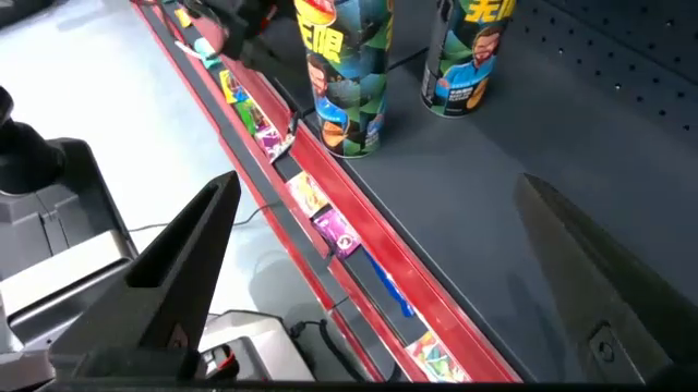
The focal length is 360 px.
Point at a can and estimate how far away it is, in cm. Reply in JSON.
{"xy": [471, 22], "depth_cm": 28.2}
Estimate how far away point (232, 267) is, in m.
1.291
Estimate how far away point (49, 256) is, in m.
0.473
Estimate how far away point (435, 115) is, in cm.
38.2
